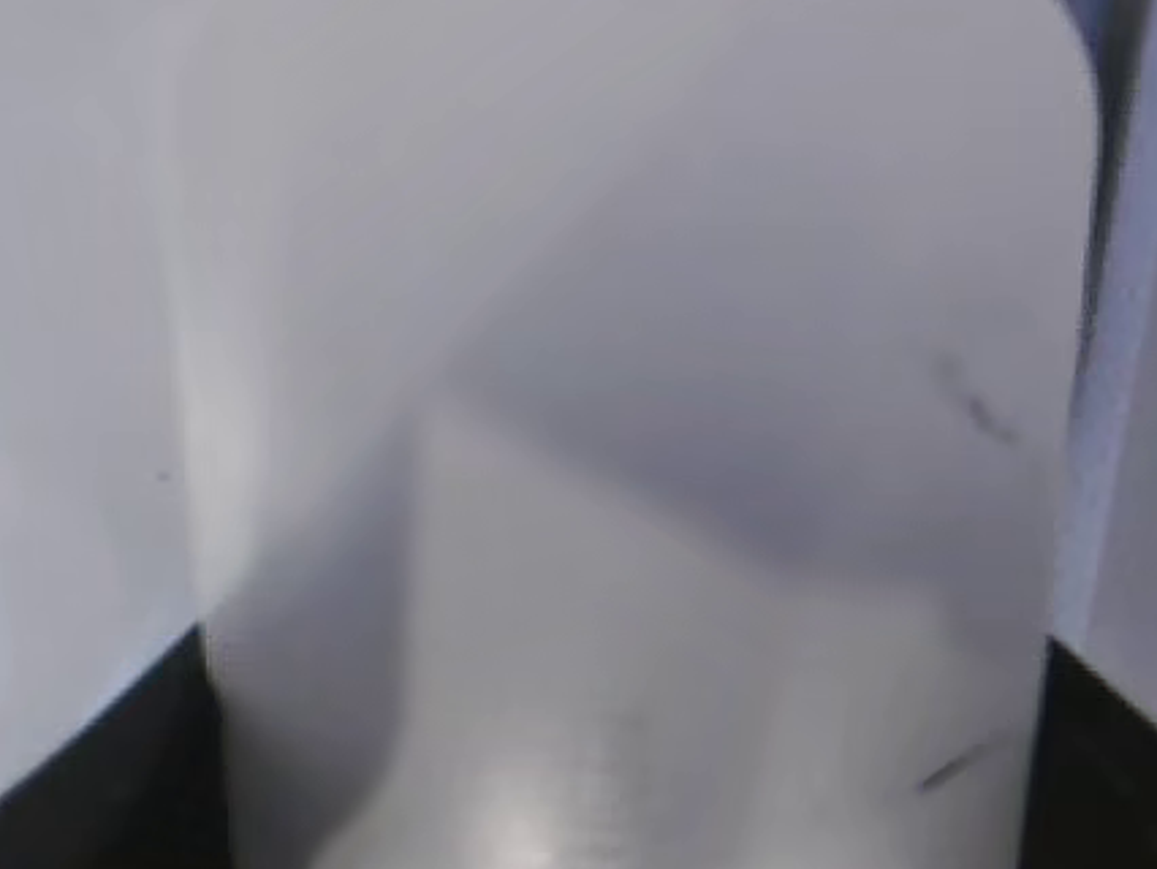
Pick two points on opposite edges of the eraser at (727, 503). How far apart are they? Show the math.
Physical span ≈ 6.0 cm
Endpoints: (191, 503), (1055, 503)
Apparent span = 1055 − 191 = 864 px
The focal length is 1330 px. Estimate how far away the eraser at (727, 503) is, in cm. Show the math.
Depth = focal length × physical span / apparent span = 1330 × 6.0 / 864 = 9.2 cm
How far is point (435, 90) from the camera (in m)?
0.084
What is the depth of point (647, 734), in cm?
9.5
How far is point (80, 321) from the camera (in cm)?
12.2
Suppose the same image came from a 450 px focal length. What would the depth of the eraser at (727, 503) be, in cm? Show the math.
Depth = focal length × physical span / apparent span = 450 × 6.0 / 864 = 3.1 cm
